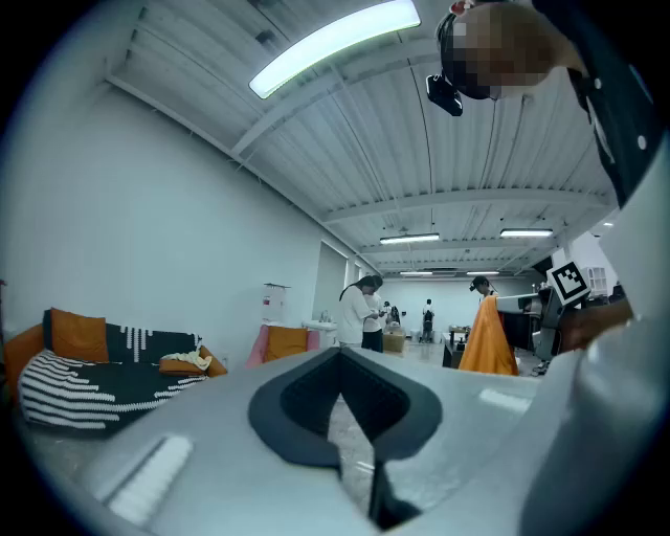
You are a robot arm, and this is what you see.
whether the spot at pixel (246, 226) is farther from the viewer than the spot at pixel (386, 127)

Yes.

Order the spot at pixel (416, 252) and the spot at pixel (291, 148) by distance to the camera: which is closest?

The spot at pixel (291, 148), it seems.

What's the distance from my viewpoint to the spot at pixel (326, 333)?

Somewhere near 241 cm.

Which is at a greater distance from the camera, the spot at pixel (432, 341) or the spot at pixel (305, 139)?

My answer is the spot at pixel (432, 341).

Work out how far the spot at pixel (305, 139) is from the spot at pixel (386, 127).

Somewhere around 90 cm.

